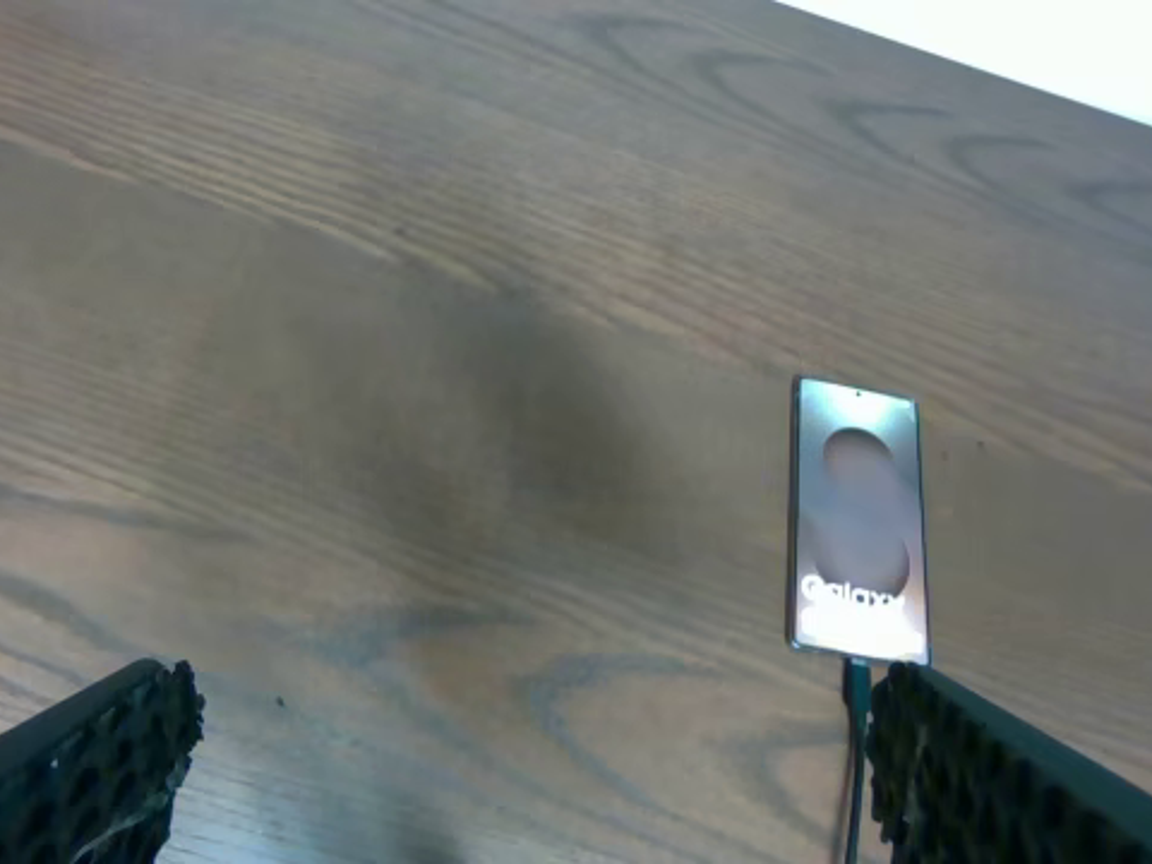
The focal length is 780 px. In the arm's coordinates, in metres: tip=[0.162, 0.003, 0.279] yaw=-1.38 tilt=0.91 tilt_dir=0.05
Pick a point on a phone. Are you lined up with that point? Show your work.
Phone: at (858, 608)
Spot straight below the gripper: (420, 771)
Error right in the picture ≈ 0.226 m
Error up in the picture ≈ 0.083 m
Picture right, in the arm's axes = (cos(yaw), sin(yaw)) = (cos(-1.38), sin(-1.38)) = (0.190, -0.982)
Picture up, in the arm's axes = (-sin(yaw), cos(yaw)) = (0.982, 0.190)
Move = error right * picture right + error up * picture up = 0.226 * (0.190, -0.982) + 0.083 * (0.982, 0.190) = (0.124, -0.206) m
New position = tip + move = (0.162, 0.003) + (0.124, -0.206) = (0.286, -0.203) m
Length of the move = sqrt(0.124^2 + (-0.206)^2) = 0.240 m
Lined up (within 0.02 m)? 0.240 >= 0.02, so no
